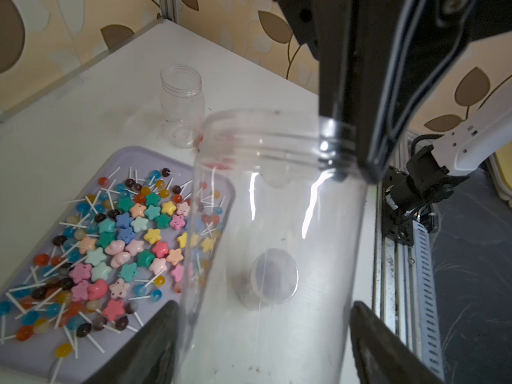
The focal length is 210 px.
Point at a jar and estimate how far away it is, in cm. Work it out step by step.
Pixel: (182, 99)
Endpoints: (161, 108), (204, 103)
Size in pixels = √((204 - 161)² + (108 - 103)²) = 43 px
True size ≈ 7.1 cm
Depth = focal length · true size / size in pixels = 210 · 7.1 / 43 = 34.7 cm
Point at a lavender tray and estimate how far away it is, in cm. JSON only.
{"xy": [28, 356], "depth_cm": 24.3}
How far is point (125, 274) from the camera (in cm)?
29.4
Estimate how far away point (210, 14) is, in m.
0.652
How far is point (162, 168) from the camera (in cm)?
39.7
